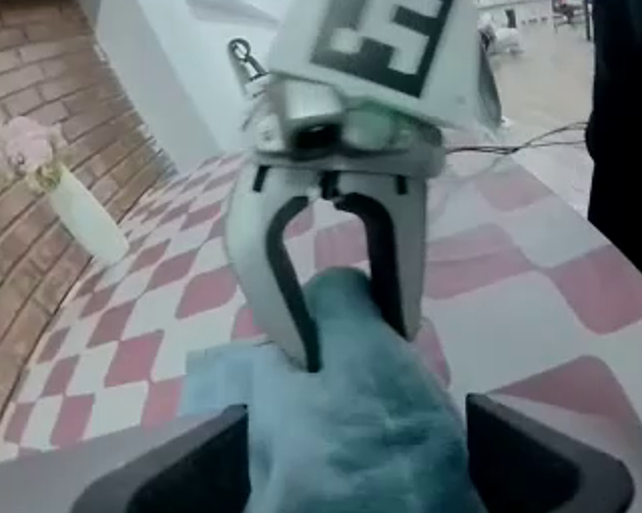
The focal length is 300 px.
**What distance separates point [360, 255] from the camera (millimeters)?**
278 mm

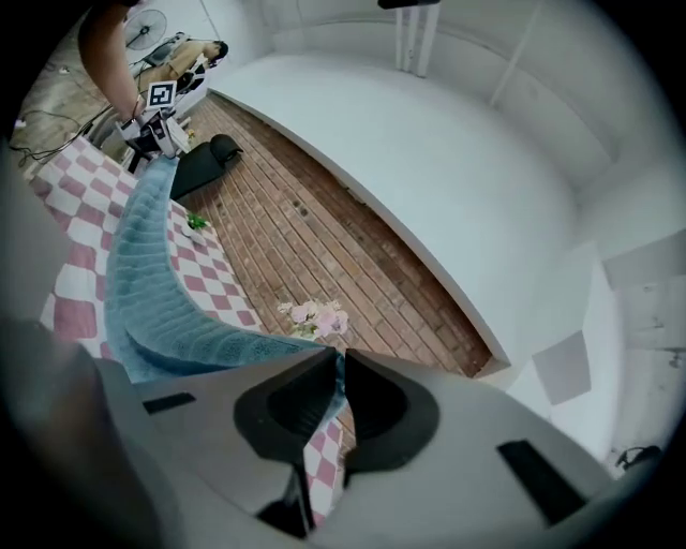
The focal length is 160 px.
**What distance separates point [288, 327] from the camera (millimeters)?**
629 mm

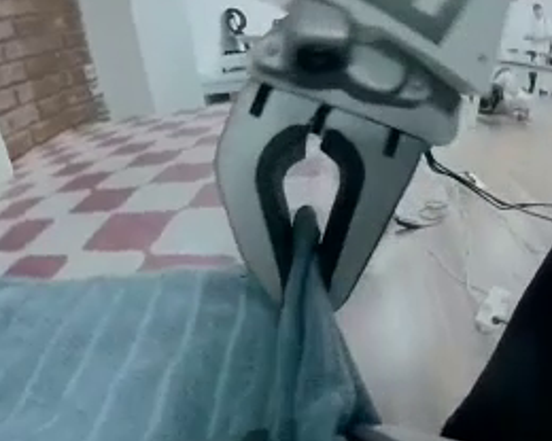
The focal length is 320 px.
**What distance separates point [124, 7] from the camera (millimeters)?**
922 mm

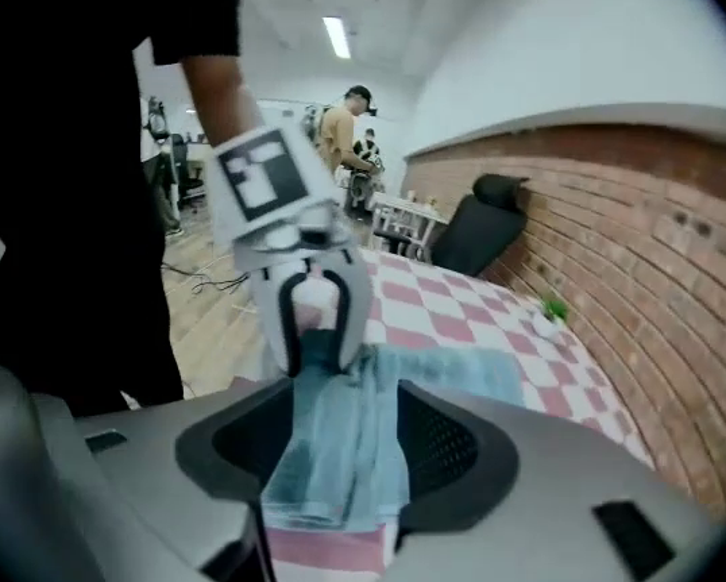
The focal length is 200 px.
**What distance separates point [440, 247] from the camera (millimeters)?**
1111 mm

